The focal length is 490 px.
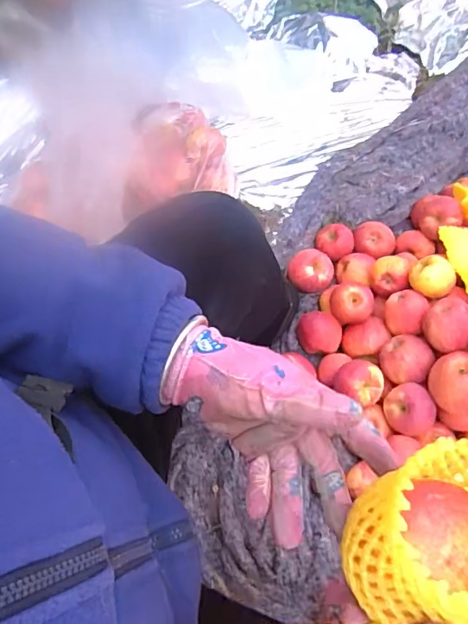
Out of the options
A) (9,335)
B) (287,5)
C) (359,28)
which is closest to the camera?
(9,335)

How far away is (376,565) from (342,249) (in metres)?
0.75

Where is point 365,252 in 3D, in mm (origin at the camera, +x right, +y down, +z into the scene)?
(264, -121, 962)

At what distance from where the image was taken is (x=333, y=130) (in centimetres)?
110.7

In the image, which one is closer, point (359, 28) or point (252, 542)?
point (252, 542)

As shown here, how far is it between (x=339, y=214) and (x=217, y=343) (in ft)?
2.49

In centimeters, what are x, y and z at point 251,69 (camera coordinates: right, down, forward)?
(4.2, -56.5, 111.3)

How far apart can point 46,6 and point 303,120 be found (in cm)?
79.6

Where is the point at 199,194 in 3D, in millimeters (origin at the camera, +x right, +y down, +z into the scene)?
(-38, -130, 532)

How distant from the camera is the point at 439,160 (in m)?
1.06

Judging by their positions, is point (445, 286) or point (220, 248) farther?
point (445, 286)

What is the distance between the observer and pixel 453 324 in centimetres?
74.4

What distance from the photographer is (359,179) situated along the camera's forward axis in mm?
1047

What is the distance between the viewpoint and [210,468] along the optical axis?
2.649 ft

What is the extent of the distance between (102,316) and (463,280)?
2.198ft

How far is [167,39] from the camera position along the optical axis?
45.50 inches

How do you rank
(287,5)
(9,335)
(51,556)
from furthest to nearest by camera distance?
1. (287,5)
2. (9,335)
3. (51,556)

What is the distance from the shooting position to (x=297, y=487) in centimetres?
31.6

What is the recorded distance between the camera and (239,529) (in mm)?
773

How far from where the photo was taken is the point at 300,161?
3.527 feet

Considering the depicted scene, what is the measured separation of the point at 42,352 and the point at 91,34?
4.074 ft

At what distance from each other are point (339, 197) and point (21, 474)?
93.8 cm
